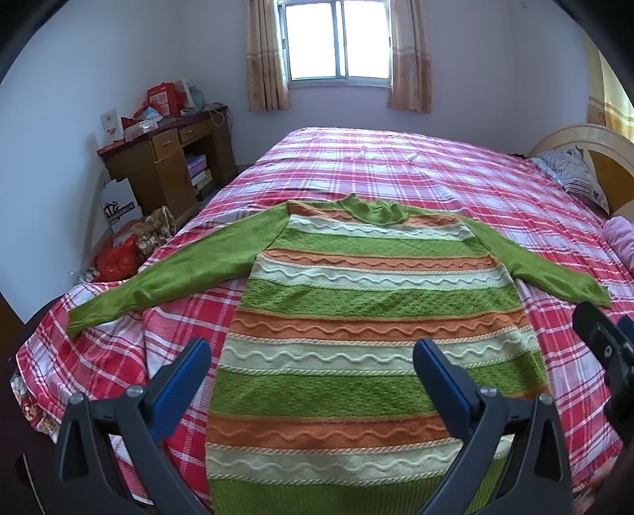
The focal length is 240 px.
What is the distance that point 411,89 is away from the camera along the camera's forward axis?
143.8 centimetres

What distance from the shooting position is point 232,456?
16.7 cm

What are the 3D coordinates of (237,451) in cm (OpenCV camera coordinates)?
(-6.6, 16.8, 17.1)

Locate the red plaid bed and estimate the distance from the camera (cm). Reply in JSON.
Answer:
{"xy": [396, 166], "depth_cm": 67.2}

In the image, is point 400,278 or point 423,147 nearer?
point 400,278

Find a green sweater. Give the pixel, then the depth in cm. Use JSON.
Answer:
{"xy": [368, 300], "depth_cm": 28.5}

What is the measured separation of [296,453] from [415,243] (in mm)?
348

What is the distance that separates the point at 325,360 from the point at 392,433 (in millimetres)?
103

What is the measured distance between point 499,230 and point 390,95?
1839mm

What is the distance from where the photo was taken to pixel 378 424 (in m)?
0.185

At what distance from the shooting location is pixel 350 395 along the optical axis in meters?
0.209

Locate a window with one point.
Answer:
(337, 43)

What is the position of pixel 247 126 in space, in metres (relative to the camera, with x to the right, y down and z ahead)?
(-0.587, -1.341, 1.945)

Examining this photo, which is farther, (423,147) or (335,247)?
(423,147)

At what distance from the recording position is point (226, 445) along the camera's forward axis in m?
0.174

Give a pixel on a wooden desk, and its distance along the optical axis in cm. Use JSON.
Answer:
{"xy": [166, 166], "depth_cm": 126.9}

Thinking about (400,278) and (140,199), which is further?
(140,199)

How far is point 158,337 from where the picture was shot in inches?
9.96

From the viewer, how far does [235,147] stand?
2096mm

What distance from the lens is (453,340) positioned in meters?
0.235

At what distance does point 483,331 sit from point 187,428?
0.355 metres
